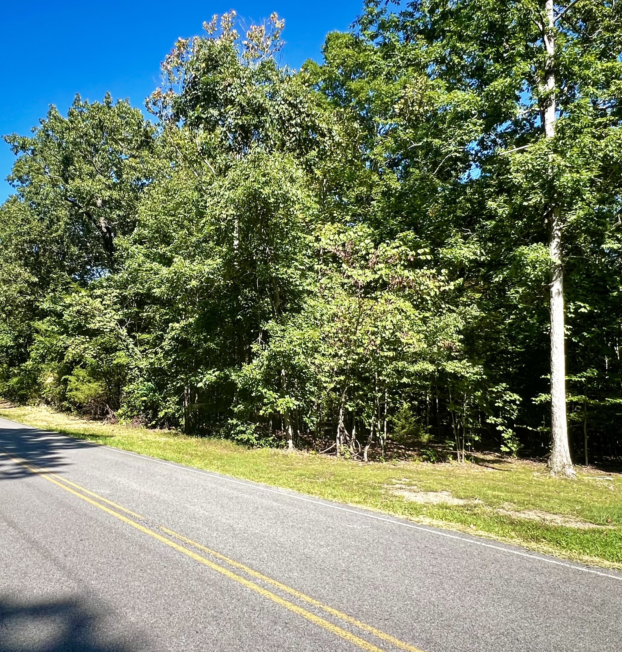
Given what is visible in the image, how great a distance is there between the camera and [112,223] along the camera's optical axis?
2809 cm

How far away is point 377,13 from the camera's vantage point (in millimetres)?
19287

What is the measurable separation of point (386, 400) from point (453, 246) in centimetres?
567

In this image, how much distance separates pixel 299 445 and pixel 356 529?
9824 millimetres

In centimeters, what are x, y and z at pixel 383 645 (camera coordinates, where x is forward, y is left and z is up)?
(332, -50, -217)

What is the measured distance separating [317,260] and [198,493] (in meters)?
9.79

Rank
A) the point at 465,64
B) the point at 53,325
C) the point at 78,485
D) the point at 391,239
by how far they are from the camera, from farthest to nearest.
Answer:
the point at 53,325 > the point at 391,239 > the point at 465,64 > the point at 78,485

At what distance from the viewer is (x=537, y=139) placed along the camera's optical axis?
45.7ft

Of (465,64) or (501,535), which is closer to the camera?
(501,535)

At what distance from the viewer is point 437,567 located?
16.0 feet

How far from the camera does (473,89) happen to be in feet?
52.4

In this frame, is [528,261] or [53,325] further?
[53,325]

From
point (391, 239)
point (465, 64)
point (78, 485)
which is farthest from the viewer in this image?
point (391, 239)

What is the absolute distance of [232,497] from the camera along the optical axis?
7914 millimetres

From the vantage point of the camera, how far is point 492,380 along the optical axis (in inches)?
636

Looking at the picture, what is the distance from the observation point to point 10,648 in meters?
3.32

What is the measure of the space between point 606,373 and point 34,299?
30449mm

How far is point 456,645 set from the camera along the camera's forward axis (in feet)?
10.9

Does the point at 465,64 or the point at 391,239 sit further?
the point at 391,239

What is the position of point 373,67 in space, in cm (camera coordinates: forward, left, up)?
(1847, -250, 1036)

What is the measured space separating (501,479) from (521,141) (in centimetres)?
1114

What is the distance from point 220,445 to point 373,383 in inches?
209

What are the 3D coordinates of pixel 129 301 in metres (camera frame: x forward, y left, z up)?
(23.25, 8.72, 1.23)
